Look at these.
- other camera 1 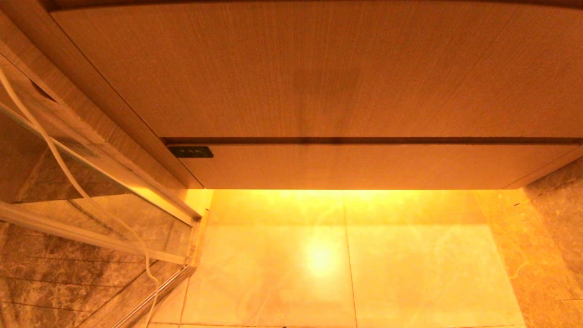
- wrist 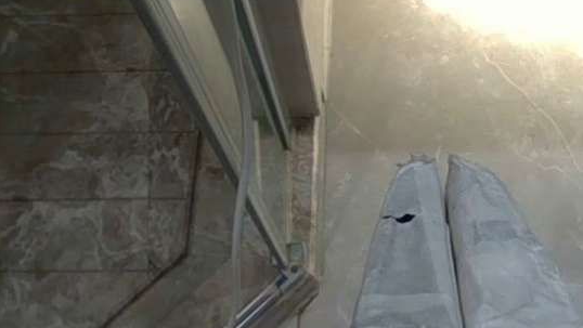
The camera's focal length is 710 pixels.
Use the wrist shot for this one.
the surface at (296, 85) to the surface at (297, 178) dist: 0.101 meters.
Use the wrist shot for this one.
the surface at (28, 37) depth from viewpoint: 0.883 meters.
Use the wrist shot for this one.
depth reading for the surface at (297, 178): 0.741 meters.
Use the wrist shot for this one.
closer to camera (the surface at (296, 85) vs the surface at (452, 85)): The surface at (296, 85).
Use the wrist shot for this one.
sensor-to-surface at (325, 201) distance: 0.778 meters.
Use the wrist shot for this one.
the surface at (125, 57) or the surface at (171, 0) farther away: The surface at (125, 57).
